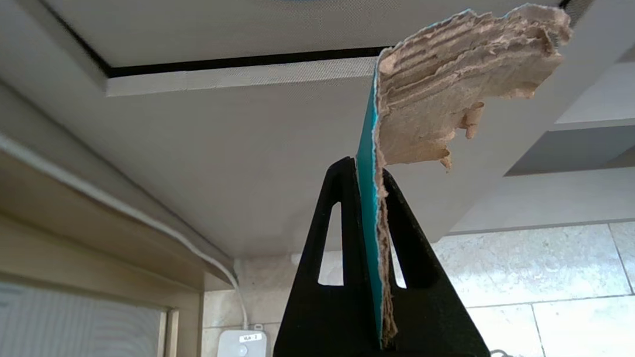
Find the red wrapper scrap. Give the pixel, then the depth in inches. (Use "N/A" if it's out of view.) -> N/A
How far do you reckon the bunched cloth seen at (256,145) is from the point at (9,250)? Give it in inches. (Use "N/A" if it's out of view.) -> N/A
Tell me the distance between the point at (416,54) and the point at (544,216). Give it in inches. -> 30.7 in
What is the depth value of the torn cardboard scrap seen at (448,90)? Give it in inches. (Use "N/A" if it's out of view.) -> 4.0 in
